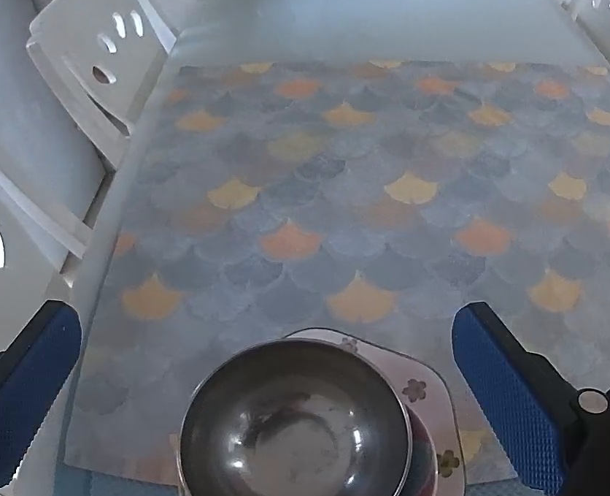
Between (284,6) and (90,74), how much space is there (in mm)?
388

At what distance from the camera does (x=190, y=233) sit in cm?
45.3

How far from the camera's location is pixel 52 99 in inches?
44.70

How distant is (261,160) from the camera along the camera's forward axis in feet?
1.668

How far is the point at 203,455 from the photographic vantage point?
220 mm

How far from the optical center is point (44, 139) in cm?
113.0

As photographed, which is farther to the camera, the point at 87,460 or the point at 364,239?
the point at 364,239

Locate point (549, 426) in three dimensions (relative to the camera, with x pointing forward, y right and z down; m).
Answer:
(0.071, 0.046, 0.035)

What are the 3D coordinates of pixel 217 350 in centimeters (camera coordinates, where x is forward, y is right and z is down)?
(37.8, -7.4, 9.0)

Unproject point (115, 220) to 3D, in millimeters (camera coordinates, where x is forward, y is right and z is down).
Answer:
(472, -211, -27)

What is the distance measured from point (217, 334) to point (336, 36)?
1.717 feet

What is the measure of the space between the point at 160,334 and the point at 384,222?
24.1cm

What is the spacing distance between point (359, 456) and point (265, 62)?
0.570 metres

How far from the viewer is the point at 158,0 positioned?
2.725 ft

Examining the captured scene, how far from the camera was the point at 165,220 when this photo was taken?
463 millimetres

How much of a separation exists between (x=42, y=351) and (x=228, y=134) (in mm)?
479

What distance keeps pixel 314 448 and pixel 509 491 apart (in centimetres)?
18.4

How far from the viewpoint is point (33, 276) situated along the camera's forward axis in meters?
0.465

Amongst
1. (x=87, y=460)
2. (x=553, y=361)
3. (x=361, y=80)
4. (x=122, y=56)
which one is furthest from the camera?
(x=122, y=56)

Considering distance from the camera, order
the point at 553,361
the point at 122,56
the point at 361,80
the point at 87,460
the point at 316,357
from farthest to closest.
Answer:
the point at 122,56, the point at 361,80, the point at 553,361, the point at 87,460, the point at 316,357

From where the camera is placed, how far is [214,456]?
0.729ft

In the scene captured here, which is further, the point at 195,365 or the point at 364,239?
the point at 364,239
